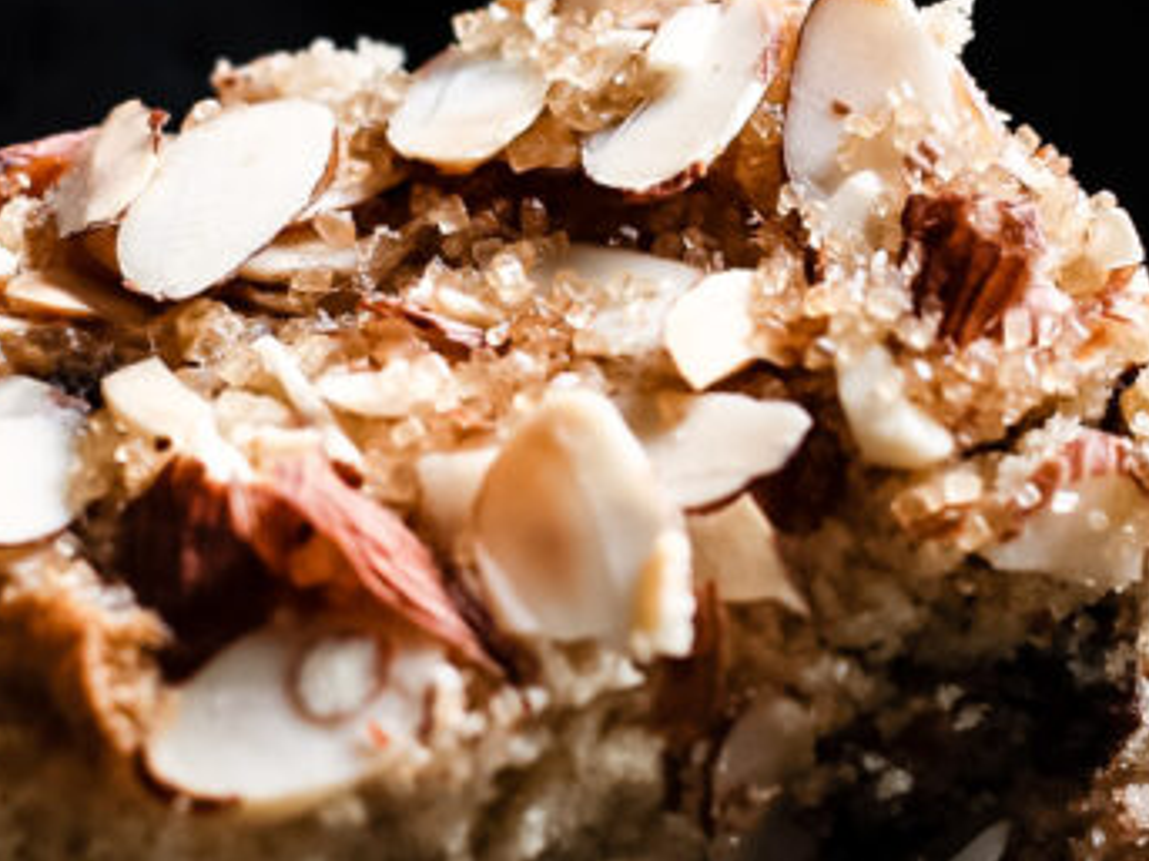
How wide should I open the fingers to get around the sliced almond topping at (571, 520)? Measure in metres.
Around 0.01 m, I'd say.
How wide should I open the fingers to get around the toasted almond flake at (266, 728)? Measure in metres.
Around 0.01 m, I'd say.
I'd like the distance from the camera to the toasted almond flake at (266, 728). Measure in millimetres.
About 319 mm from the camera.
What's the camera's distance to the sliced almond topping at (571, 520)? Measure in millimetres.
It's about 325 mm away.
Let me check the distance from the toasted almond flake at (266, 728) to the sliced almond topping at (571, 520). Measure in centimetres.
It comes to 2 cm.
